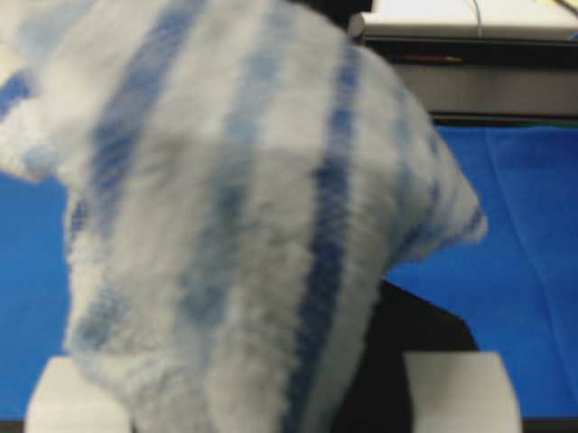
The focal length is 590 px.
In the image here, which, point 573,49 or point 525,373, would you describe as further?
point 573,49

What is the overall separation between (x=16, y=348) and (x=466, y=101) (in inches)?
20.16

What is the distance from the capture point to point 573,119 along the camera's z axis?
616mm

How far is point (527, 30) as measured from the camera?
35.13 inches

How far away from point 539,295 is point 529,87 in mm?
321

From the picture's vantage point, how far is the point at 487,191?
1.775 feet

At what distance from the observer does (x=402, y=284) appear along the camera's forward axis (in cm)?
45.9

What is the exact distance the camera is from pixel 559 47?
0.725 metres

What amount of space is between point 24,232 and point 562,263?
0.447m

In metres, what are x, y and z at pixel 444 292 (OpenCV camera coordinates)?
(0.124, 0.052, 0.456)

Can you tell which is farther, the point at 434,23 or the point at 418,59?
the point at 434,23

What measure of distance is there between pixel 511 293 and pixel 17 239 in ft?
1.319

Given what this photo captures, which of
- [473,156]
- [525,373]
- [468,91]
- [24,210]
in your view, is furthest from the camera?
[468,91]

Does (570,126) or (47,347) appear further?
(570,126)

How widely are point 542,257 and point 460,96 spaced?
249 millimetres

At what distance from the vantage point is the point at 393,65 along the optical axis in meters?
0.713

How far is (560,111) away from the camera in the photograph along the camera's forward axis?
0.641m

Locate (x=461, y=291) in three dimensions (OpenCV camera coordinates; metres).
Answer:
(0.137, 0.052, 0.456)

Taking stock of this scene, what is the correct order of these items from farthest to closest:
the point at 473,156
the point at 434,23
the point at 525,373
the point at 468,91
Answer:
the point at 434,23
the point at 468,91
the point at 473,156
the point at 525,373

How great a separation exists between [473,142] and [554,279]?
18.0cm

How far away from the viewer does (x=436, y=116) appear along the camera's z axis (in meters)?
0.619

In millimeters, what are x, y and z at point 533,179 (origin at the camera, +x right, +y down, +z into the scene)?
(234, -44, 554)

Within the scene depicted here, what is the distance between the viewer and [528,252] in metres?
0.488
